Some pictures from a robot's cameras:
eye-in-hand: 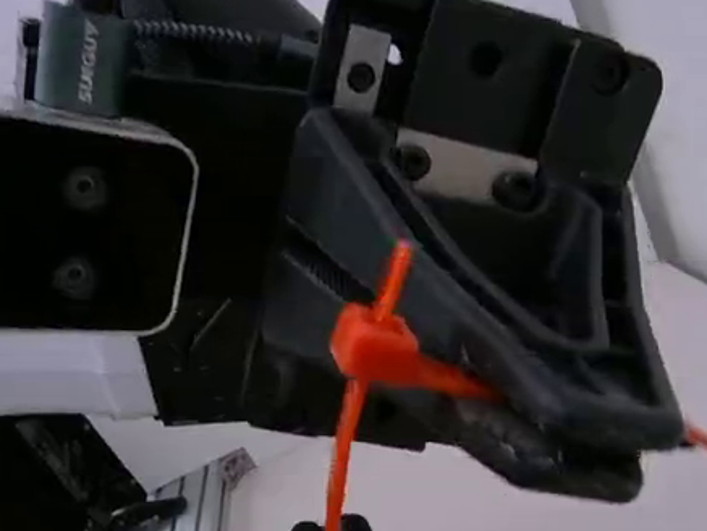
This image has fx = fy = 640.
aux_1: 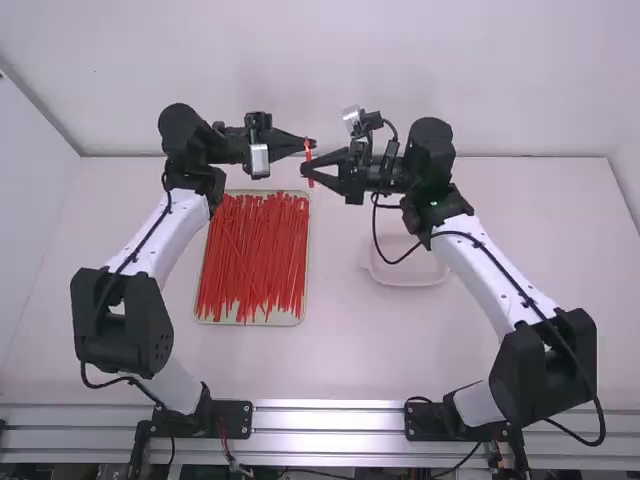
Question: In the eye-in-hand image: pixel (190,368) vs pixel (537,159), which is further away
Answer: pixel (190,368)

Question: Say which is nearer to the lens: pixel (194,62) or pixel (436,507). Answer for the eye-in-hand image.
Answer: pixel (194,62)

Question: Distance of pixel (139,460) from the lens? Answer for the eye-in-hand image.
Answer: 85.8 centimeters

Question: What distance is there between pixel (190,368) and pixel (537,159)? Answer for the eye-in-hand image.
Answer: 14.3 centimeters

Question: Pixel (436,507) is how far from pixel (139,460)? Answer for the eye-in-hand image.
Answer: 43.9 centimeters

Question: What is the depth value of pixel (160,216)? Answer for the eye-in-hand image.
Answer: 12.7 centimeters

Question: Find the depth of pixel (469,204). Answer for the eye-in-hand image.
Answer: 11.9 centimeters

